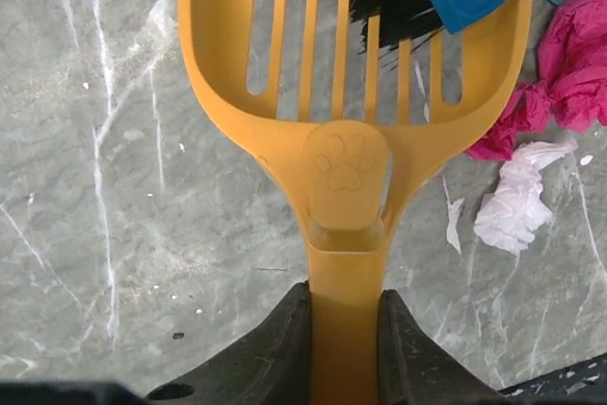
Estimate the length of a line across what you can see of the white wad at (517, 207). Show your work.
Real size ~ 6.2 cm
Opposite edges: (499, 248), (546, 142)
Size in the image = sqrt((546 - 499)**2 + (248 - 142)**2) = 116 px
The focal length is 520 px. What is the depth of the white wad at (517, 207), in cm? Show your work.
Distance = focal length * real size / size in the image = 520 * 6.2 / 116 = 27.8 cm
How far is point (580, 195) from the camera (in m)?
0.30
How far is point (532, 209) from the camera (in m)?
0.28
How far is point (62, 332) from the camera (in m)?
0.27
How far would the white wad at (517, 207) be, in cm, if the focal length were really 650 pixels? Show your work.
Distance = focal length * real size / size in the image = 650 * 6.2 / 116 = 34.7 cm
